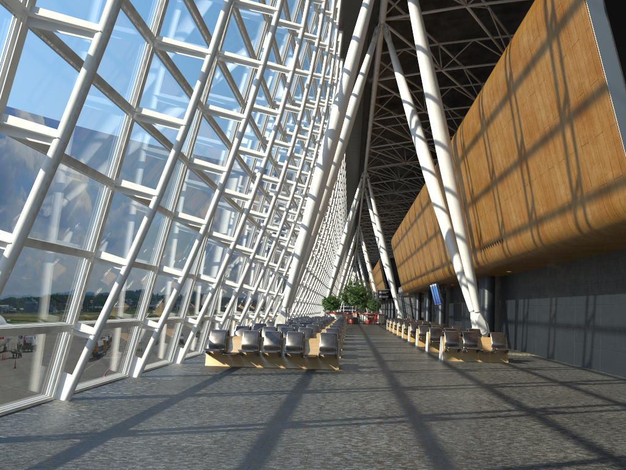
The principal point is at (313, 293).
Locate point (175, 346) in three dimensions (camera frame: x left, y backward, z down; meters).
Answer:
(3.44, -13.43, 1.32)

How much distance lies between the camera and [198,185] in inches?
471

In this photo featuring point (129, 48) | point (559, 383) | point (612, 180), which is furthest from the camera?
point (559, 383)

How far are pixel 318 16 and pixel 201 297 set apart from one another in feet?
37.8

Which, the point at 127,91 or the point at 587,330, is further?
the point at 587,330

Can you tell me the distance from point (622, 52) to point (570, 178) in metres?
5.63

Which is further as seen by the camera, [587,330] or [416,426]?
[587,330]

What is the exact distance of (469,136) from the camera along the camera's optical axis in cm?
1749

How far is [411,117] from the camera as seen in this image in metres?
23.3

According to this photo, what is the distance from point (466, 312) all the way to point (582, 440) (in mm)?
24583

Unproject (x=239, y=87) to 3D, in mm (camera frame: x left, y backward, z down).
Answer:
(1764, -12903, -4921)

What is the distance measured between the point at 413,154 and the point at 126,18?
50736 millimetres

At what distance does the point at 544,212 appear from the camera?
12.9 meters

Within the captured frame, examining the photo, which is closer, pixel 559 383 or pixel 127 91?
pixel 127 91

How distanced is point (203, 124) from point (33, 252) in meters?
5.56

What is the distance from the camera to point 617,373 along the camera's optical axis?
1315 cm

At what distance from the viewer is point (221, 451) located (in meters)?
5.39

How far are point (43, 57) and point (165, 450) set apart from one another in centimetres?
443

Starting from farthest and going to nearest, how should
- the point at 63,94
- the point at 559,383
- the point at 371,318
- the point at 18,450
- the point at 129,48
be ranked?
the point at 371,318, the point at 559,383, the point at 129,48, the point at 63,94, the point at 18,450

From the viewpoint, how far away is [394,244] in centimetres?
4721

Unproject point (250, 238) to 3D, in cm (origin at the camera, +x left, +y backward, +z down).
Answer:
(216, -1878, -190)

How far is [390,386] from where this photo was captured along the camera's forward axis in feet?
33.8

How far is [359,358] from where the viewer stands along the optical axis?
623 inches
